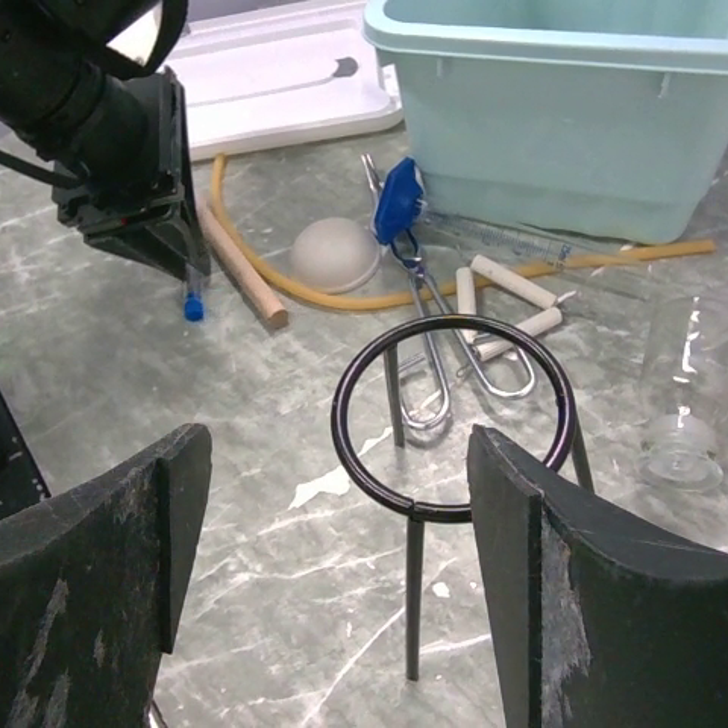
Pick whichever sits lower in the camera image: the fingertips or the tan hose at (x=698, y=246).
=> the fingertips
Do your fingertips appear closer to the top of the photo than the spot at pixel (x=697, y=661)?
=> yes
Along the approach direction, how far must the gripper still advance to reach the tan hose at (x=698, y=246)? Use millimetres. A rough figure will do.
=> 235
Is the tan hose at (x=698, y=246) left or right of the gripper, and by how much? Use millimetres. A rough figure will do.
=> right 212
